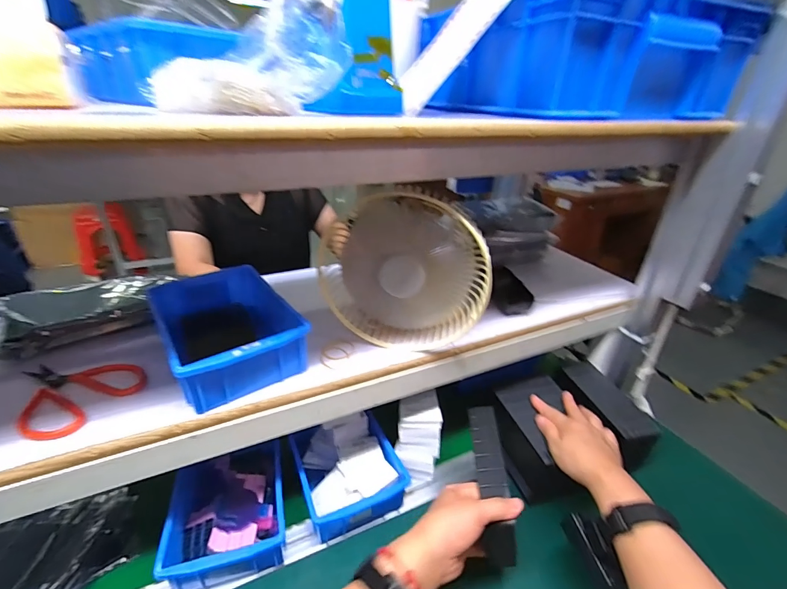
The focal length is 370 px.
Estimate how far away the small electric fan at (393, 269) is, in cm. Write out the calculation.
Edge pixels: (316, 269), (492, 269)
Actual span parallel to the image plane ≈ 21.2 cm
Span in the image = 492 - 316 = 176 px
Depth = focal length * actual span / span in the image = 370 * 21.2 / 176 = 44.6 cm
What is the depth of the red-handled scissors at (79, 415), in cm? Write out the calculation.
Edge pixels: (24, 373), (143, 369)
Actual span parallel to the image plane ≈ 12.4 cm
Span in the image = sqrt((143 - 24)^2 + (373 - 369)^2) = 119 px
Depth = focal length * actual span / span in the image = 370 * 12.4 / 119 = 38.6 cm
